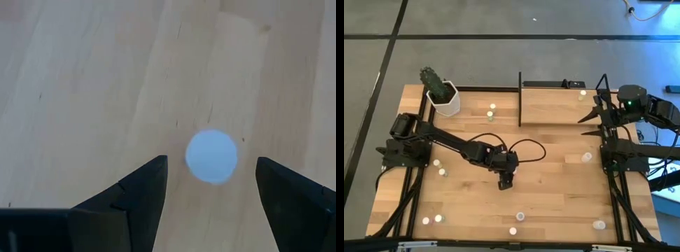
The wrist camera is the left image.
How far is point x=153, y=231 from where the picture was taken, in cm? Round it. Don't use digits. -> Eight centimetres.
At what distance from the camera does point x=231, y=240 appear, in cm? Round it. Don't use digits. -> Sixteen centimetres.
depth from camera for point x=272, y=59
(Unit: cm) Round it. Don't use digits. -> Eighteen centimetres.
